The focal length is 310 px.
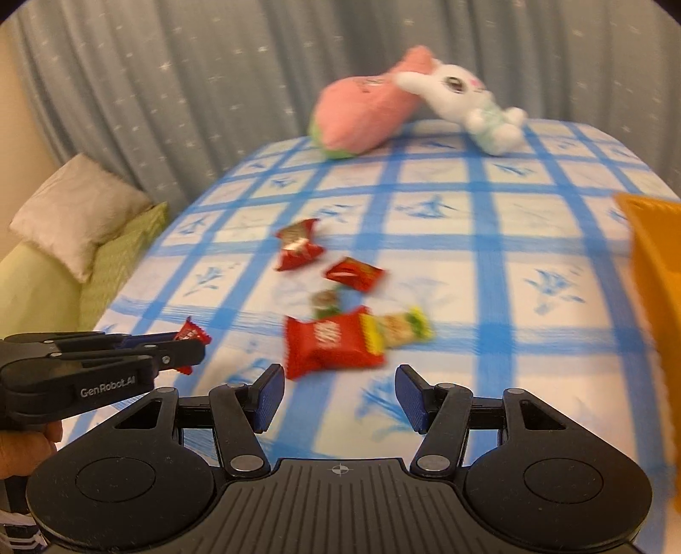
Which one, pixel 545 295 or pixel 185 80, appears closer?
pixel 545 295

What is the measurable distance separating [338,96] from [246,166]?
0.276 m

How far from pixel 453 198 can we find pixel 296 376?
0.258 meters

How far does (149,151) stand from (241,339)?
98.1 centimetres

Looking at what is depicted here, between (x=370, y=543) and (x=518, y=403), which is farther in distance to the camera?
(x=518, y=403)

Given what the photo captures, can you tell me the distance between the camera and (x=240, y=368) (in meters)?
0.242

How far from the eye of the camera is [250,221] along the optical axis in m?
0.412

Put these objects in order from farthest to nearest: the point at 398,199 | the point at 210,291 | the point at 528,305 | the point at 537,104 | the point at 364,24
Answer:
the point at 364,24
the point at 537,104
the point at 398,199
the point at 210,291
the point at 528,305

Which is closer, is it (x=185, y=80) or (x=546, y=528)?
(x=546, y=528)

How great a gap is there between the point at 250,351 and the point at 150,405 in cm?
17.9

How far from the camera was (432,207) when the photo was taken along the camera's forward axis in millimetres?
331

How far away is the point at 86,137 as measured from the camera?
0.831 m

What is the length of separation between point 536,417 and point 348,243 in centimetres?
26.8

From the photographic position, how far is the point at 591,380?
0.156m

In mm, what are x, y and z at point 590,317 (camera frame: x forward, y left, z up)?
(188, -192, -17)

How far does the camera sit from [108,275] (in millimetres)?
736

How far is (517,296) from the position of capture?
0.223 meters

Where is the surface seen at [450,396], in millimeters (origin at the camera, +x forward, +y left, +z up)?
(87, -33, -30)

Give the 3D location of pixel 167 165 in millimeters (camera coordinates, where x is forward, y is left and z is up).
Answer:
(918, 586, 447)

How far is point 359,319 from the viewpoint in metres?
0.225

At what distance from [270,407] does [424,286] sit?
18.4cm

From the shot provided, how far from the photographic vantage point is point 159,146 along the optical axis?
866mm

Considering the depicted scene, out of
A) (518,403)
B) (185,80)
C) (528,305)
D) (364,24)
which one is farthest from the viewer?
(185,80)
